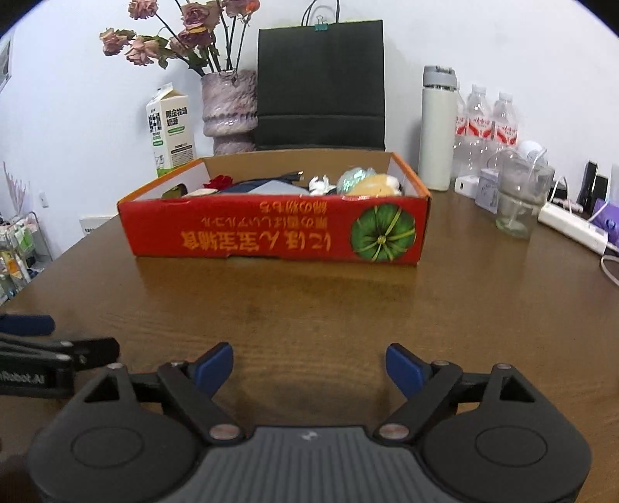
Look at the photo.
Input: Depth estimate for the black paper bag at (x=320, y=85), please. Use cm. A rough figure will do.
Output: 45 cm.
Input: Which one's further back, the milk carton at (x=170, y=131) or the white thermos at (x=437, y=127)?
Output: The milk carton.
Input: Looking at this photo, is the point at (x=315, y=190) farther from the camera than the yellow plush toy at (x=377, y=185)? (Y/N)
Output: Y.
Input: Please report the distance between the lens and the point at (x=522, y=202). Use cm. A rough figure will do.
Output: 30 cm.
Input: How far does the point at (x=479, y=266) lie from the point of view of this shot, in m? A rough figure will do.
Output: 0.26 m.
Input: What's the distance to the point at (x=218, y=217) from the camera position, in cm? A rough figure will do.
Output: 26 cm.
